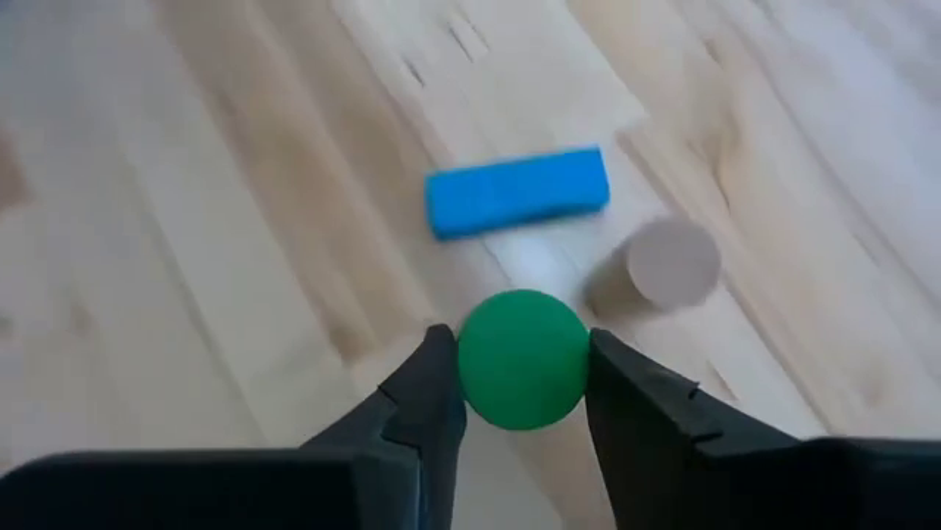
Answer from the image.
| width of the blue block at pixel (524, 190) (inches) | 1.1 |
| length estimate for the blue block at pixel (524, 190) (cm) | 7.8 |
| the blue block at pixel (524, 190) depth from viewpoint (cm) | 20.3 |
